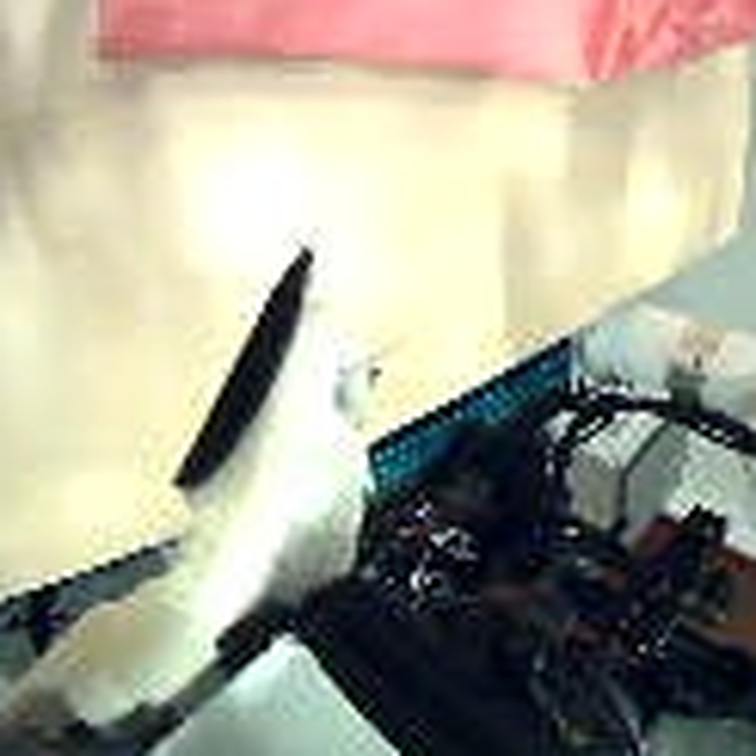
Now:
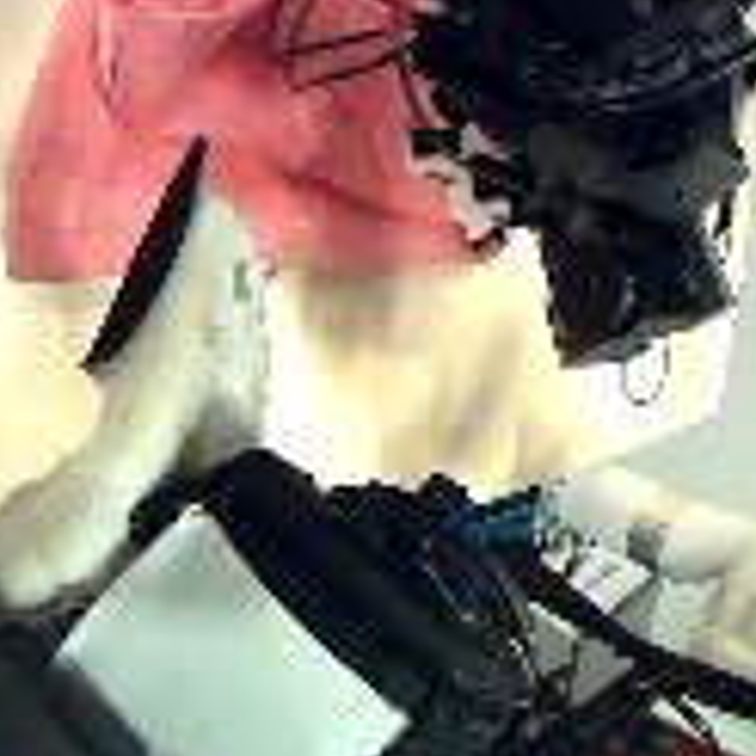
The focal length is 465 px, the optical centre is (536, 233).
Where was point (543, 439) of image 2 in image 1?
[572, 272]
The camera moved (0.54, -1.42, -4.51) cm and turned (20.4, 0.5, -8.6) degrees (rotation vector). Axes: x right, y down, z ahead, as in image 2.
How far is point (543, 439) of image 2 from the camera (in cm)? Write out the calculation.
In image 1: (572, 272)
Lens distortion: too large to triangulate
Depth ~ 45.2 cm
